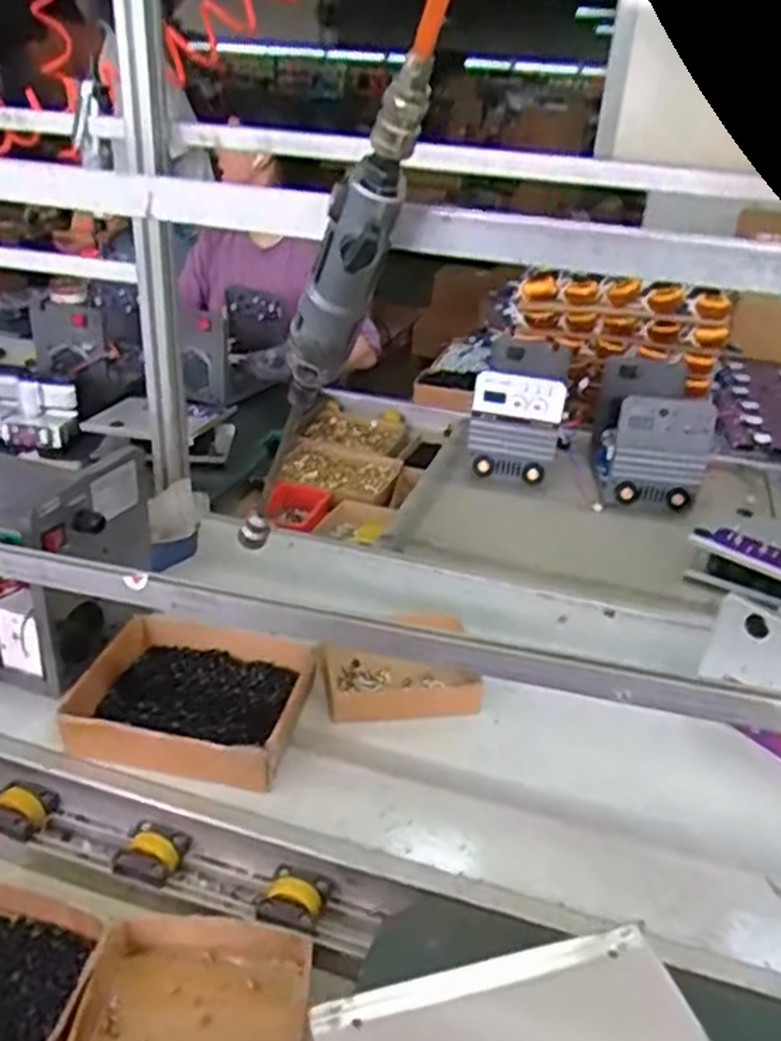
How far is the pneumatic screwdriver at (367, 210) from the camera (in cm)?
48.0
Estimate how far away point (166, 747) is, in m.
0.85
